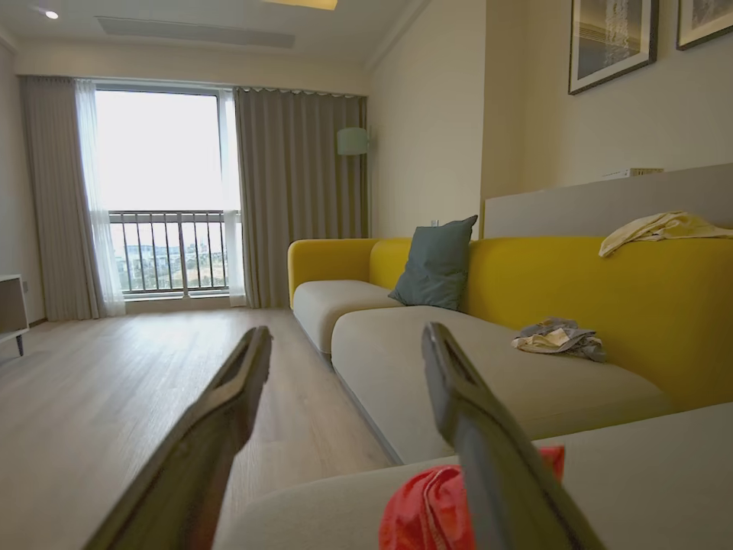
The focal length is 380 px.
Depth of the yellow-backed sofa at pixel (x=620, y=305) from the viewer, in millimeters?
1033 mm

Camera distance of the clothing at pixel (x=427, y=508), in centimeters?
28.2 cm

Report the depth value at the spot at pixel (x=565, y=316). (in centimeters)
118.5 cm

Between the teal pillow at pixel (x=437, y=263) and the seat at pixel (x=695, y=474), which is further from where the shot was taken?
The teal pillow

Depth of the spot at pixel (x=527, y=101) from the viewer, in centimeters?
212.9 cm

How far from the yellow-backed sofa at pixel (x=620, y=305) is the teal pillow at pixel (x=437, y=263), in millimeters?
784 mm

